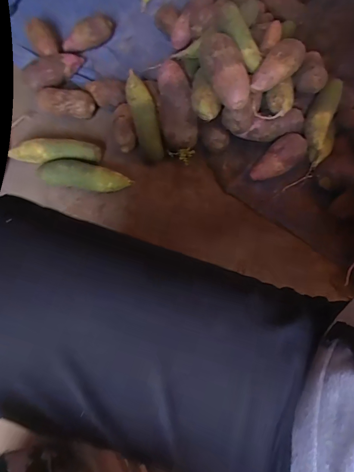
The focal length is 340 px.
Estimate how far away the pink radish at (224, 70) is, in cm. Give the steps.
Edges: (206, 31), (244, 106)
Real span ≈ 17.3 cm
Apparent span = sqrt((244 - 206)^2 + (106 - 31)^2) = 84 px
Distance from the camera = focal length * real span / apparent span = 340 * 17.3 / 84 = 70.0 cm
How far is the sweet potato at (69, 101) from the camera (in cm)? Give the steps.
Edges: (36, 97), (96, 106)
Real span ≈ 14.7 cm
Apparent span = sqrt((96 - 36)^2 + (106 - 97)^2) = 61 px
Distance from the camera = focal length * real span / apparent span = 340 * 14.7 / 61 = 81.9 cm
